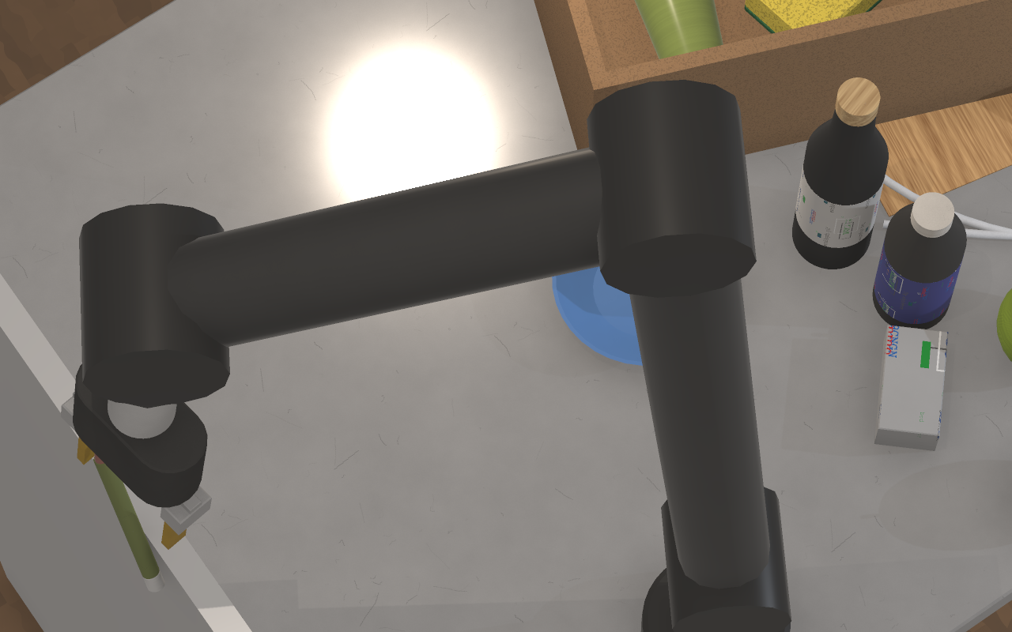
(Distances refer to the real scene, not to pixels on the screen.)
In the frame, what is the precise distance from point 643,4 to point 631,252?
0.915 meters

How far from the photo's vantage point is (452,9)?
9.011 feet

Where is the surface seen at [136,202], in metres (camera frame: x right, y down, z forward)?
(-0.282, -0.086, 2.682)

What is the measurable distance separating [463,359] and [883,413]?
315mm

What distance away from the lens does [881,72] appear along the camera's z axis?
8.598ft

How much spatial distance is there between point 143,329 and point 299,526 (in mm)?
686

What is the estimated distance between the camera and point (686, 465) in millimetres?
2143

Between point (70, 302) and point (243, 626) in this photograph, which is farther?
point (70, 302)

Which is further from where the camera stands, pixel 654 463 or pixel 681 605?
pixel 654 463

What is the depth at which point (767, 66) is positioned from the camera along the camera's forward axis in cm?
256.3

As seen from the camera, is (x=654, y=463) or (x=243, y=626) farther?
(x=654, y=463)

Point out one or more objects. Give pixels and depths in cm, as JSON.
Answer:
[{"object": "marker", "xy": [130, 527], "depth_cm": 223.2}, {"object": "bottle", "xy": [919, 263], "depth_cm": 253.5}]

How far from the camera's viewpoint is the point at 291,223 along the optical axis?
1906 mm

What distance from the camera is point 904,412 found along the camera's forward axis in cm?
257.8

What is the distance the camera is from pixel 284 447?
8.540ft

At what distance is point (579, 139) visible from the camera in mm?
2671

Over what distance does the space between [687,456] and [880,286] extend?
1.712ft

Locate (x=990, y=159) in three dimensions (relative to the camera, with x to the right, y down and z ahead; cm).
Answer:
(37.1, -12.0, 269.3)
